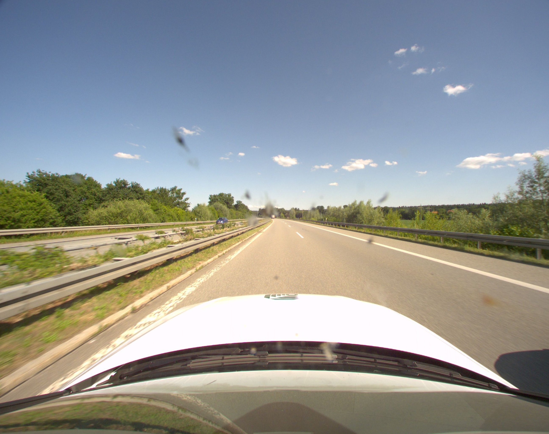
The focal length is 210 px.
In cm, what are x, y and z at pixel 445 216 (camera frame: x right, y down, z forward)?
(1677, 2, 2059)

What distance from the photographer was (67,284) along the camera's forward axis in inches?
117

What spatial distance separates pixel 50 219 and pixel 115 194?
30.1 meters

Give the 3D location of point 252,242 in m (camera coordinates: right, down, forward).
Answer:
(-1.65, 1.65, 12.94)

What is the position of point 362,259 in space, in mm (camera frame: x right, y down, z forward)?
(2949, 1515, 7235)

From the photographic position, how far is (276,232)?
841 inches

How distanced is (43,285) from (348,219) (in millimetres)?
40231

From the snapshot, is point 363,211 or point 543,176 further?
point 363,211

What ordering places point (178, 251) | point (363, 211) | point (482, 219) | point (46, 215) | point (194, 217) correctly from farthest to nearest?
point (194, 217)
point (363, 211)
point (46, 215)
point (482, 219)
point (178, 251)

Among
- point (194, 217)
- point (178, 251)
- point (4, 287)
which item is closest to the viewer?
point (4, 287)

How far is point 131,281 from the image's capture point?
14.5 feet

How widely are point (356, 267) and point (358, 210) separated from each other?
34.1m

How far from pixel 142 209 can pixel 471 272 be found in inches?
1320

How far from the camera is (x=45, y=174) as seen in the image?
107 ft

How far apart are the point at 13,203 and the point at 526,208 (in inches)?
1327

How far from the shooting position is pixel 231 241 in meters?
12.1

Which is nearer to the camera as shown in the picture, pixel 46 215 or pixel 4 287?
pixel 4 287

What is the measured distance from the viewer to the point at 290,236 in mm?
16454

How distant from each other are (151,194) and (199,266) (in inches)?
2925

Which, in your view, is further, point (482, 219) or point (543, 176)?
point (482, 219)

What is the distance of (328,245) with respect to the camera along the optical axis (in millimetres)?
10827

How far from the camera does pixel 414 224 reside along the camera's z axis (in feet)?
75.1

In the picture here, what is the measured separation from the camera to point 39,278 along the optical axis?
2882 mm
